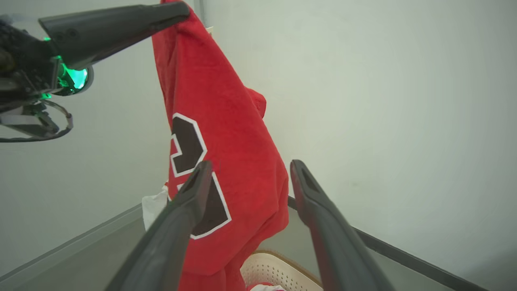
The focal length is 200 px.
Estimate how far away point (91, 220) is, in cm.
61.6
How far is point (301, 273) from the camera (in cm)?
43.1
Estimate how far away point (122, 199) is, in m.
0.669
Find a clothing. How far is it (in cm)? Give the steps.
Pixel: (214, 108)
Opposite edges: (170, 155), (274, 144)
Apparent size = √((274 − 170)² + (155 − 144)²) = 105 px
Real size ≈ 8.1 cm
Depth = focal length × real size / apparent size = 200 × 8.1 / 105 = 15.4 cm
